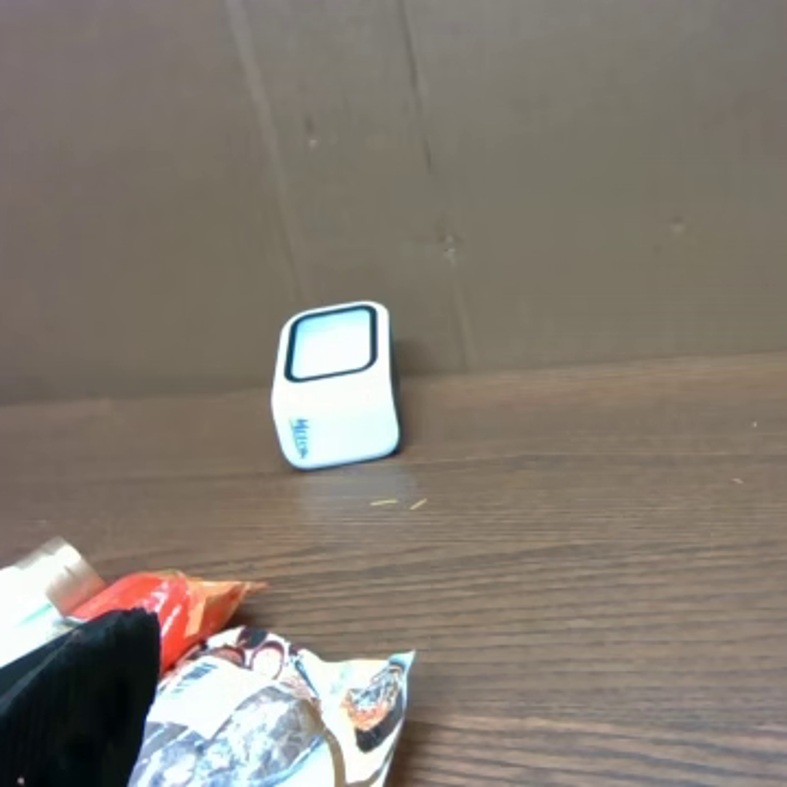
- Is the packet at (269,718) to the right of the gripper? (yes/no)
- no
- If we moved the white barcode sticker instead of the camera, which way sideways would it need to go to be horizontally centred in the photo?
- right
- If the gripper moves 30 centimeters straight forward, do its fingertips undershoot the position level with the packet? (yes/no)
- no
